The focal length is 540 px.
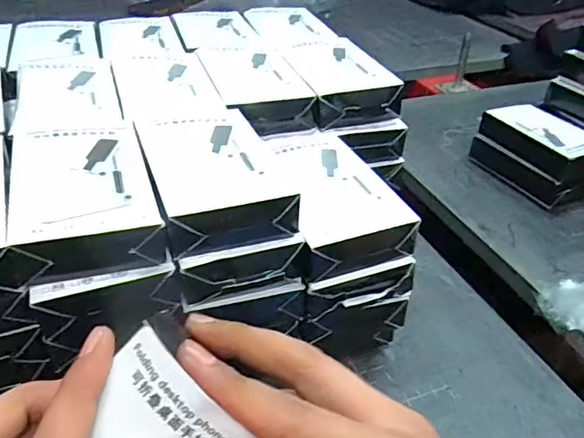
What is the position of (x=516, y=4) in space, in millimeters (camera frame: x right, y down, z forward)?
(564, -539, 1349)

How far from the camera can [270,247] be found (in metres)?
0.292

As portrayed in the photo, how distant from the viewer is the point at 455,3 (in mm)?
1236

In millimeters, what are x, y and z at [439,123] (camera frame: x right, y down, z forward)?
(191, -124, 697)

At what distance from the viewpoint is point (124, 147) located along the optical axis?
0.318 metres

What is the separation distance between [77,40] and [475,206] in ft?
1.315

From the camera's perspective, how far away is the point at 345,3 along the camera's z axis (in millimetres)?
1151

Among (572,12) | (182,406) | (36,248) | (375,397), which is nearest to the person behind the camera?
(182,406)

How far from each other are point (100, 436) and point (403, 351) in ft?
0.783

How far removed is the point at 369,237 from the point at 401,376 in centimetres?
11.2

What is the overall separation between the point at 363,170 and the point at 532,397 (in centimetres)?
18.3

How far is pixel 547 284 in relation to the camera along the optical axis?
43.2 centimetres

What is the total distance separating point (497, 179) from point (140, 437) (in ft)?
1.587

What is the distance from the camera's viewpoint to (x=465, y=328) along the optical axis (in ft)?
1.299

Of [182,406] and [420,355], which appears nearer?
[182,406]

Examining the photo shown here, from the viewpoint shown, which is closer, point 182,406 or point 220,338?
point 182,406

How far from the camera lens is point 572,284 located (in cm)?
42.2

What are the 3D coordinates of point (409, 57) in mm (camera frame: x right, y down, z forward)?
(203, -279, 930)

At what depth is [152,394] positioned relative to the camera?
18.8 centimetres

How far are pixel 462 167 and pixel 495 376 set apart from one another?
278 millimetres

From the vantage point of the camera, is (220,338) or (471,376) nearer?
(220,338)

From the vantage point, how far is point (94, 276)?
270mm

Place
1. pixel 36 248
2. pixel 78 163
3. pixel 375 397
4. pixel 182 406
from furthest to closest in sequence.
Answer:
1. pixel 78 163
2. pixel 36 248
3. pixel 375 397
4. pixel 182 406
